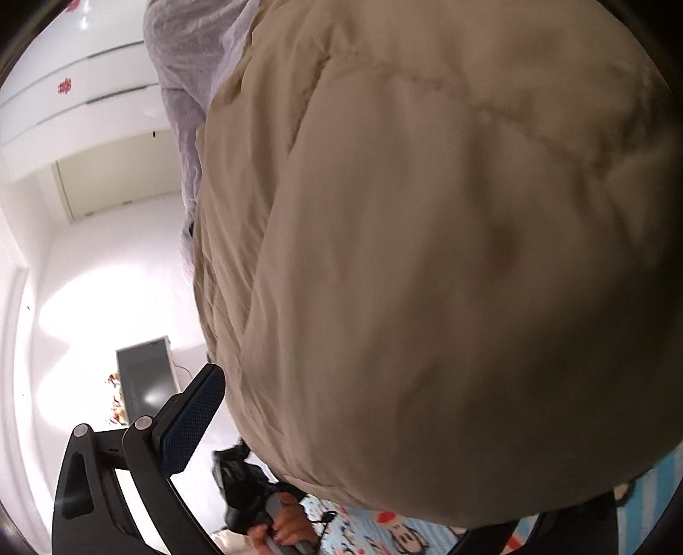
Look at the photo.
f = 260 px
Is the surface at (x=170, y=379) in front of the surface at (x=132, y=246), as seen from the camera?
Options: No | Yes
Yes
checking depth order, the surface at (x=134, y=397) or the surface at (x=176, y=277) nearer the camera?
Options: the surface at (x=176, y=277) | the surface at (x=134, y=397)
the surface at (x=134, y=397)
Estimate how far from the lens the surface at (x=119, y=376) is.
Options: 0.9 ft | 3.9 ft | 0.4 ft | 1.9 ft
3.9 ft
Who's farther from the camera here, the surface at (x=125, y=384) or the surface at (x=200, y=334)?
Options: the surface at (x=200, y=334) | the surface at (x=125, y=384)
the surface at (x=200, y=334)
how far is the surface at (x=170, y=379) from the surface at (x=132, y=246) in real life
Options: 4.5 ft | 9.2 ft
4.5 ft
